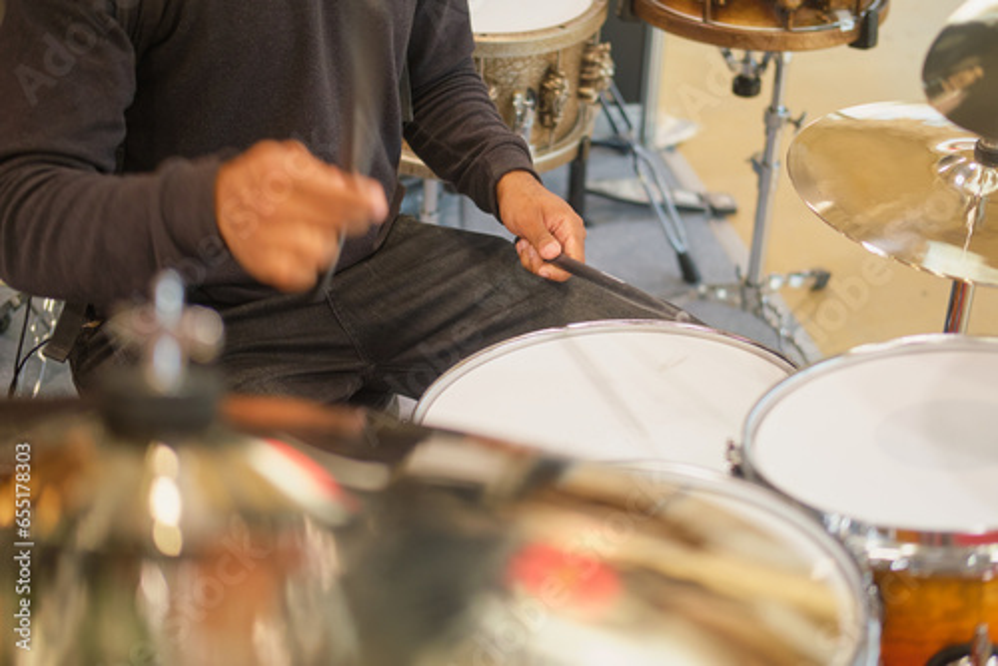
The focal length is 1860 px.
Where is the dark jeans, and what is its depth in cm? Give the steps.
Pixel: (398, 318)
Opposite edges: (78, 381), (657, 314)
Size in pixels = sqrt((657 - 78)^2 + (381 - 314)^2) = 583 px
True size: about 60.8 cm
Depth = focal length * true size / size in pixels = 1860 * 60.8 / 583 = 194.0 cm
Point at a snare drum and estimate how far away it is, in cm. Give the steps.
Pixel: (609, 389)
Opposite edges: (418, 405), (789, 373)
Size in pixels = sqrt((789 - 418)^2 + (405 - 373)^2) = 372 px
True size: about 34.9 cm
Depth = focal length * true size / size in pixels = 1860 * 34.9 / 372 = 174.5 cm
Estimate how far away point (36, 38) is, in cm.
165.5
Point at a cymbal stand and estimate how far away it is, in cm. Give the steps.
Pixel: (769, 180)
Opposite edges: (765, 56), (781, 339)
Size in pixels = sqrt((781 - 765)^2 + (339 - 56)^2) = 283 px
True size: about 41.8 cm
Depth = focal length * true size / size in pixels = 1860 * 41.8 / 283 = 274.7 cm
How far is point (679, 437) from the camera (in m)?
1.695
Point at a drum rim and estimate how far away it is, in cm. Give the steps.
Pixel: (589, 328)
Opposite edges: (422, 395), (789, 359)
Size in pixels = sqrt((789 - 422)^2 + (395 - 359)^2) = 369 px
True size: about 34.1 cm
Depth = focal length * true size / size in pixels = 1860 * 34.1 / 369 = 171.9 cm
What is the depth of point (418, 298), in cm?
195.4
